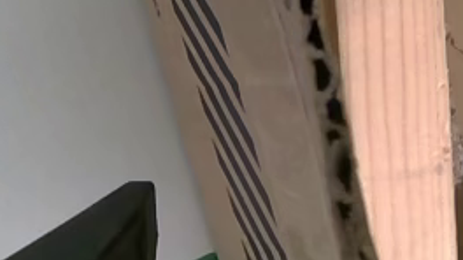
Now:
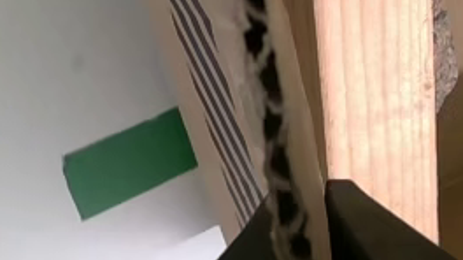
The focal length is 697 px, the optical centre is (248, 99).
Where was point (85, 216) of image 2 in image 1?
out of view
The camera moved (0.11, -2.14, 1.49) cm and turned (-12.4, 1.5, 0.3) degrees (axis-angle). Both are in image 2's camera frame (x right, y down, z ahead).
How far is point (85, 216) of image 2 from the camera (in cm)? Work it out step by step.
In image 1: out of view, so can't triangulate
Depth by eye ≈ 21.6 cm
